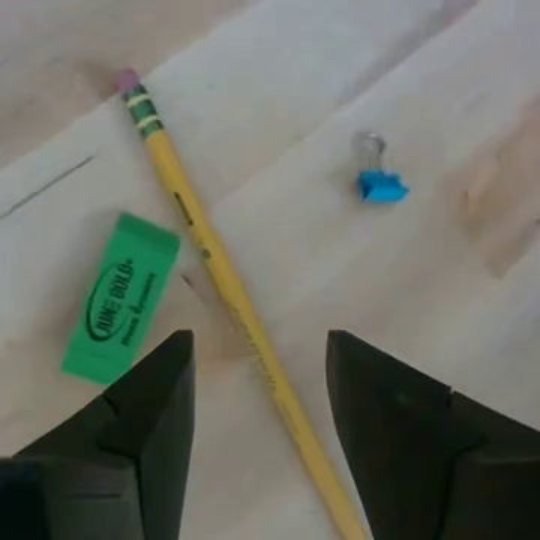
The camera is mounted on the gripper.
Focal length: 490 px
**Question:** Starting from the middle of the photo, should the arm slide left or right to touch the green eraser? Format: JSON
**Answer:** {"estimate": "left"}

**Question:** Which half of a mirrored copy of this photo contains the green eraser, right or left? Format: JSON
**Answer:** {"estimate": "right"}

